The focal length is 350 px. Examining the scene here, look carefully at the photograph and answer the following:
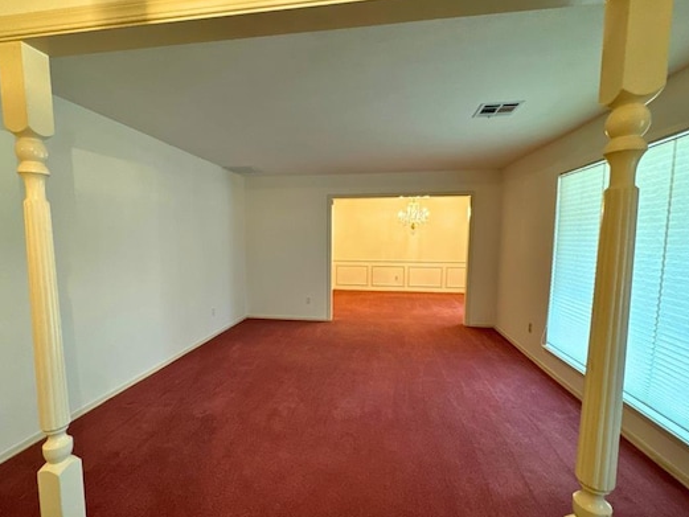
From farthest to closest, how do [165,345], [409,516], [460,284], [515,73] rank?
1. [460,284]
2. [165,345]
3. [515,73]
4. [409,516]

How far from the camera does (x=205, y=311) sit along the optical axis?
452 cm

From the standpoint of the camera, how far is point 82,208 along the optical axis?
8.70 feet

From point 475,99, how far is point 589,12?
0.97 metres

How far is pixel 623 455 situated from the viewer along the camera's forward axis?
90.4 inches

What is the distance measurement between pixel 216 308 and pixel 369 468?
3420 mm

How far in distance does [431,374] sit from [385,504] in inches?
74.3

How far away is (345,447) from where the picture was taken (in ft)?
7.44

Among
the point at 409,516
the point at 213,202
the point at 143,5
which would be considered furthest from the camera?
the point at 213,202

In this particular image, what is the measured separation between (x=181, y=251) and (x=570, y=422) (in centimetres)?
402

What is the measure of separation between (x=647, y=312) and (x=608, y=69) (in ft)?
6.79

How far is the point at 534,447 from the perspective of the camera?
234 centimetres

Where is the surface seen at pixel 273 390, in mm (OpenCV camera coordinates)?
(-651, 1194, 3085)

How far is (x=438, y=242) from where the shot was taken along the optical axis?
351 inches

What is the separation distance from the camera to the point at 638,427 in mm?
2382

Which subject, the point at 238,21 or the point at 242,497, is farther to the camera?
the point at 242,497

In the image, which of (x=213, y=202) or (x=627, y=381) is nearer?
(x=627, y=381)

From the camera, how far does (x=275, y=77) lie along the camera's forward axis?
2.13 metres

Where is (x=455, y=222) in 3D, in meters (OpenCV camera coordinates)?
(2.73, -0.87, 8.91)

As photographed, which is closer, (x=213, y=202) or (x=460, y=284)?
(x=213, y=202)

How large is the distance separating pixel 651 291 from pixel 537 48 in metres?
1.69

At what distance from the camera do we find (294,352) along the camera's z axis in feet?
13.6

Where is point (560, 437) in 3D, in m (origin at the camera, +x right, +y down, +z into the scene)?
(1.49, 1.25, 2.47)
